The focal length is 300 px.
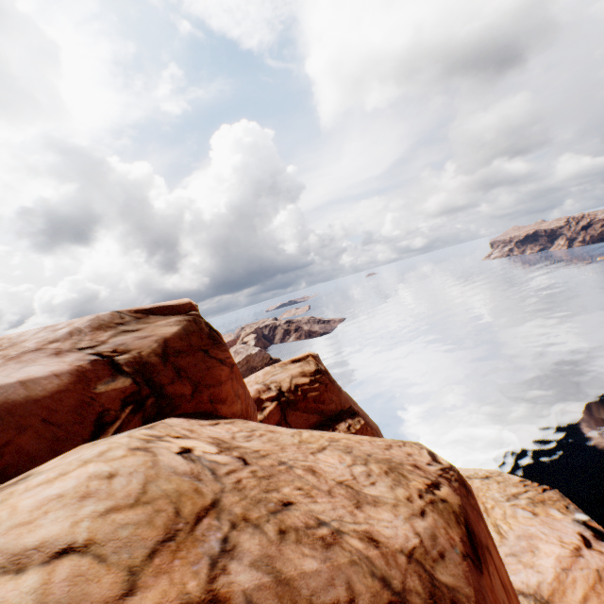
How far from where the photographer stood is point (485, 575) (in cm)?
519

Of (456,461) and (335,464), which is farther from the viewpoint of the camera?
(456,461)

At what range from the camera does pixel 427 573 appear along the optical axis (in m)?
4.19

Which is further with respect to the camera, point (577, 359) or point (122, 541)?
point (577, 359)

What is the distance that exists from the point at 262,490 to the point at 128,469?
6.75 ft

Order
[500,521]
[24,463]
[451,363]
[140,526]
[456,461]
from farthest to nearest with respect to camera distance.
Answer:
[451,363] > [456,461] > [500,521] > [24,463] > [140,526]

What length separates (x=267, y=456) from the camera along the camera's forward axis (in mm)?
6348

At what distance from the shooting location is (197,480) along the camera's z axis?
15.3 feet

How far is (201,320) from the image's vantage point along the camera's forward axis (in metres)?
12.7

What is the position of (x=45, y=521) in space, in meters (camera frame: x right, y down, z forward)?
(-2.66, 2.28, 3.13)

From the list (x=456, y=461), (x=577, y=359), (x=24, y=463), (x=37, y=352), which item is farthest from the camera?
(x=577, y=359)

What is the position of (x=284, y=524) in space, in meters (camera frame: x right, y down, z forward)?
(-0.24, 3.09, 4.20)

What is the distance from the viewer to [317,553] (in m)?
3.79

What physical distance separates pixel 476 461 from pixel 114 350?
139 ft

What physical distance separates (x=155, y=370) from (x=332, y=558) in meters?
7.03

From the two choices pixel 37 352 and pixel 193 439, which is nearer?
pixel 193 439

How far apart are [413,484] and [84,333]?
408 inches

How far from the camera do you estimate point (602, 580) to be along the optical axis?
961 cm

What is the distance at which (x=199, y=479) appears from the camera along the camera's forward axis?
4.71 meters

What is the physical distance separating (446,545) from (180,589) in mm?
4345

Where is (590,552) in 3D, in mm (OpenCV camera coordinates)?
(10114, 8790, 10594)

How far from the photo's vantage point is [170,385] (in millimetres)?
8711

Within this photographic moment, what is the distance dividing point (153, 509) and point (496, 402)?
5516 cm
